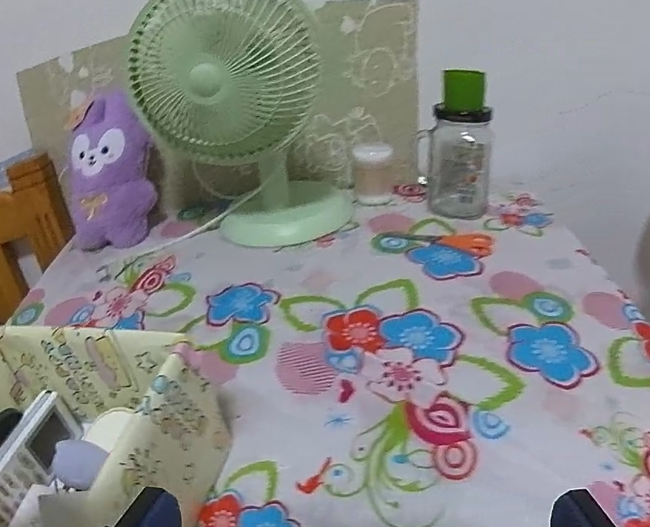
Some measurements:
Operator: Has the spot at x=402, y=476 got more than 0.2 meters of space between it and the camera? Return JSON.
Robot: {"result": true}
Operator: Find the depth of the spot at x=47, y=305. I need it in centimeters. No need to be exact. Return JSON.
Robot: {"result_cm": 51}
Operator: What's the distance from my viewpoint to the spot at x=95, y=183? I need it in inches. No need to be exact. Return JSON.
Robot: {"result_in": 23}
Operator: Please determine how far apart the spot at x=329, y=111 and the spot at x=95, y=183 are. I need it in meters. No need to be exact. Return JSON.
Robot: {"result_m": 0.33}
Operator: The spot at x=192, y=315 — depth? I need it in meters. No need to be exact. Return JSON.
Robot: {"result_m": 0.45}
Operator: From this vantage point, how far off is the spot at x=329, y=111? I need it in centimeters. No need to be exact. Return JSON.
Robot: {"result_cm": 66}
